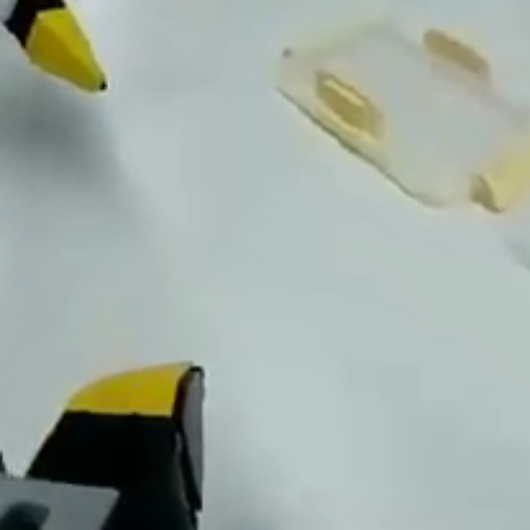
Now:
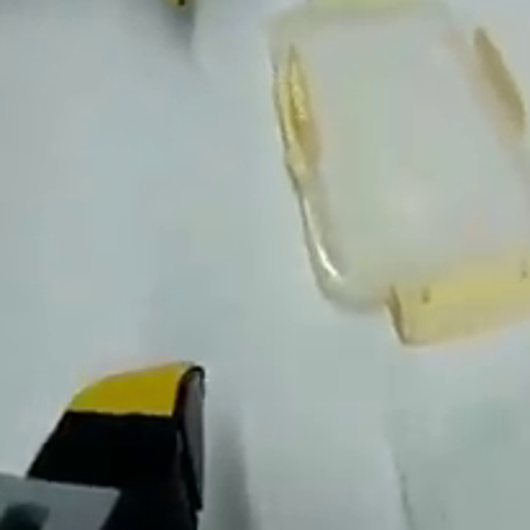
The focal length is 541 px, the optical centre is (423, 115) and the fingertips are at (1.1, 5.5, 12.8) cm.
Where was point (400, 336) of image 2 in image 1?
[492, 210]
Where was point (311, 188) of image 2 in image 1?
[380, 149]
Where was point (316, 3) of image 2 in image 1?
[296, 54]
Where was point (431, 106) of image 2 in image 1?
[422, 86]
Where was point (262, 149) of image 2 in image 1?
[320, 149]
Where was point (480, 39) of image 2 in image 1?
[431, 38]
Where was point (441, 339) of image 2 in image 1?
[517, 202]
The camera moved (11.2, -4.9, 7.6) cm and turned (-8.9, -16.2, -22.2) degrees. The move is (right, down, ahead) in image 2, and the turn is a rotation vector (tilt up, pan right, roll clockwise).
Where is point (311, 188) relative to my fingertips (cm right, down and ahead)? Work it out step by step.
In image 1: (380, 149)
Lens distortion: small
Without the rotation = (380, 149) rotated by (8.9, 16.2, 22.2) degrees = (538, 77)
Parallax in x = 538 − 311 = 227 px
Pixels from centre = 538 − 423 = 115 px
Depth = (focal length × move right − pixels from centre × move ahead) ÷ parallax = (541 × 11.2 − 115 × 7.6) ÷ 227 = (6059.2 − 874) ÷ 227 = 5185.2 ÷ 227 = 22.8 cm
Right of the camera ≈ -4.9 cm
Down from the camera ≈ 3.2 cm
Offset = (right, down, depth) − fingertips = (-4.9, 3.2, 22.8) − (1.1, 5.5, 12.8) = (-6.0, -2.3, 10.0) cm
Is that point where the fingertips would close? no
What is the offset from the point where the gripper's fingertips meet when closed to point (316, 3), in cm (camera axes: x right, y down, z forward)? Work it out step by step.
In image 1: (296, 54)
Lens distortion: small
Without the rotation = (296, 54) rotated by (8.9, 16.2, 22.2) degrees = (495, -45)
Parallax in x = 495 − 316 = 179 px
Pixels from centre = 495 − 423 = 72 px
Depth = (focal length × move right − pixels from centre × move ahead) ÷ parallax = (541 × 11.2 − 72 × 7.6) ÷ 179 = (6059.2 − 547.2) ÷ 179 = 5512 ÷ 179 = 30.8 cm
Right of the camera ≈ -6.3 cm
Down from the camera ≈ -6.5 cm
Offset = (right, down, depth) − fingertips = (-6.3, -6.5, 30.8) − (1.1, 5.5, 12.8) = (-7.4, -12.0, 18.0) cm
Is that point where the fingertips would close? no
